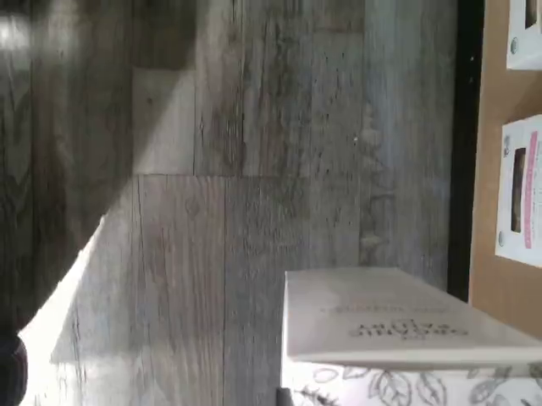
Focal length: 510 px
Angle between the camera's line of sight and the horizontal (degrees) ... 88°
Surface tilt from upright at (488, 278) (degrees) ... 87°
